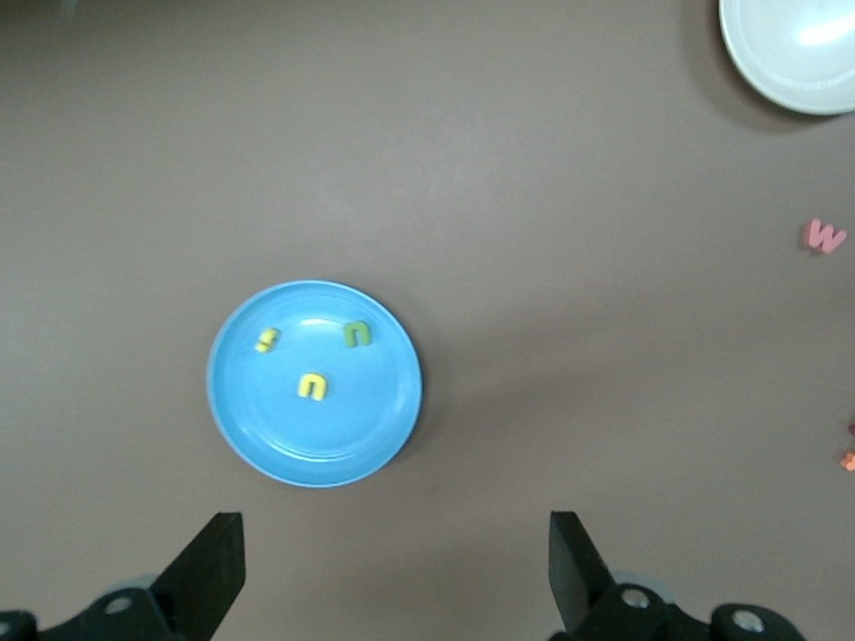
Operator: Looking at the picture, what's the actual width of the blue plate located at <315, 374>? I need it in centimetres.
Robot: 19.7
